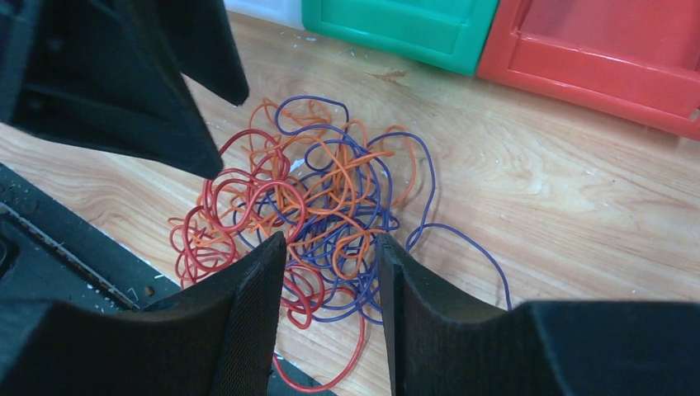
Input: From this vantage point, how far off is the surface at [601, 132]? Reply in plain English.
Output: In camera coordinates, the surface at [601, 132] has a depth of 208 mm.
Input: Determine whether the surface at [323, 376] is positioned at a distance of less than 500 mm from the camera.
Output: Yes.
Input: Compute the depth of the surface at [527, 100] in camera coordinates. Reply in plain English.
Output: The z-distance from the camera to the surface at [527, 100] is 223 mm.
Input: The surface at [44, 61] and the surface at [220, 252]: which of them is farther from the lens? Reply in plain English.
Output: Of the pair the surface at [44, 61] and the surface at [220, 252], the one farther out is the surface at [220, 252].
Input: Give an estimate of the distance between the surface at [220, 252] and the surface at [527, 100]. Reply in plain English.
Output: Between the surface at [220, 252] and the surface at [527, 100], the distance is 229 mm.
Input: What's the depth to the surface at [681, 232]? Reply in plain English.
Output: From the lens, the surface at [681, 232] is about 188 mm away.
